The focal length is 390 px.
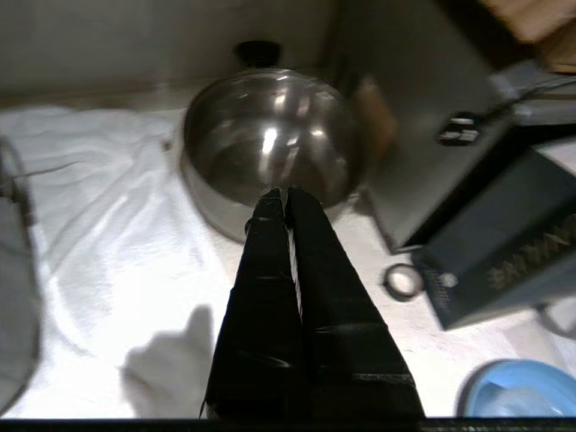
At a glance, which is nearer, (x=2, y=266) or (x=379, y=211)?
(x=2, y=266)

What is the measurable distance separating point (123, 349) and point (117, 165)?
26.1 centimetres

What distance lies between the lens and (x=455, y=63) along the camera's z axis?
39.1cm

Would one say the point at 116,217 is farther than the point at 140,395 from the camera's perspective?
Yes

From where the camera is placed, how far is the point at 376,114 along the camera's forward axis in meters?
0.552

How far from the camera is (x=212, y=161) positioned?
569mm

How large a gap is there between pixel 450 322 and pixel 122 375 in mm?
414

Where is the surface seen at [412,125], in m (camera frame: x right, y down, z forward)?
(0.147, -0.108, 0.475)

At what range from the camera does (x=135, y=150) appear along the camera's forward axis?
55.5cm

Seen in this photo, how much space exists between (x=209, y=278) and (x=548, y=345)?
472 millimetres

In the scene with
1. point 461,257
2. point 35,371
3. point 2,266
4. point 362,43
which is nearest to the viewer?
point 2,266

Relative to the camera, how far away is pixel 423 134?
458 mm

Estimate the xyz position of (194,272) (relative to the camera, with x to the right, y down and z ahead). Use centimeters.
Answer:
(-12.5, 7.4, 50.0)

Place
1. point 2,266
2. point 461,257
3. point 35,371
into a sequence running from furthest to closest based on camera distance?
point 461,257 > point 35,371 > point 2,266

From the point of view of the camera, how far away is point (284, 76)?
0.571 metres

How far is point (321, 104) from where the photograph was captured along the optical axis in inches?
23.06

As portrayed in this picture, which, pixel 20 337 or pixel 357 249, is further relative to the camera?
pixel 357 249

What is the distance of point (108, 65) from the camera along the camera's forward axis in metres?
0.572

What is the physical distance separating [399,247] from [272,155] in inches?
9.23

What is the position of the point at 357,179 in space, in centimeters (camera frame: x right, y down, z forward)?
(9.0, -4.8, 51.9)

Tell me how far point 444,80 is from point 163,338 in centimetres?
42.3

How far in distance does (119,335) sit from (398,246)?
0.383 metres

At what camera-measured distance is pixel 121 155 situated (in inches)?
21.78
